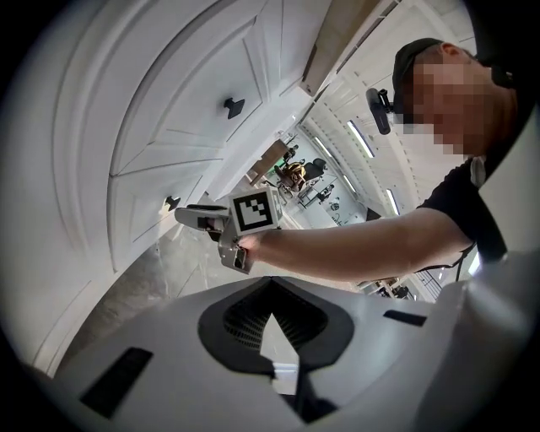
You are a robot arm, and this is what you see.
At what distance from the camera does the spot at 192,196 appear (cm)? 35.6
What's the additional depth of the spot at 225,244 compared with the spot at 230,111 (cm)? 5.3
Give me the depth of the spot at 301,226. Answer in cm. 276.3
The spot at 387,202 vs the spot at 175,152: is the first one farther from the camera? Yes
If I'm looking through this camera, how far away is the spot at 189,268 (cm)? 48.5
